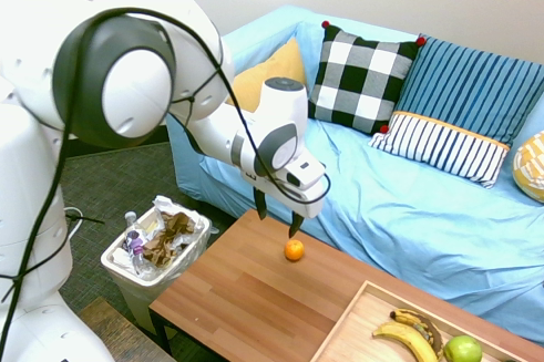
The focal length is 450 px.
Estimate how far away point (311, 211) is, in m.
0.860
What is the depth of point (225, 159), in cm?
75.6
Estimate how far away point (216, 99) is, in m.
0.519
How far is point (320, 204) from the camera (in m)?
0.869
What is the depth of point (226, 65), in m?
0.511
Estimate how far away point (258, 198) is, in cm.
97.9
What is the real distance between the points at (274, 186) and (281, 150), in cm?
18.0
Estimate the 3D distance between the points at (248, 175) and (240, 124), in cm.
22.7
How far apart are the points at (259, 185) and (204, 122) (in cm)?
39.1
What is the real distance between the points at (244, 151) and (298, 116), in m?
0.120
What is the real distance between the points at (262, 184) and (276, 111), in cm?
22.6
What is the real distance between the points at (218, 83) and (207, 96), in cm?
2.0
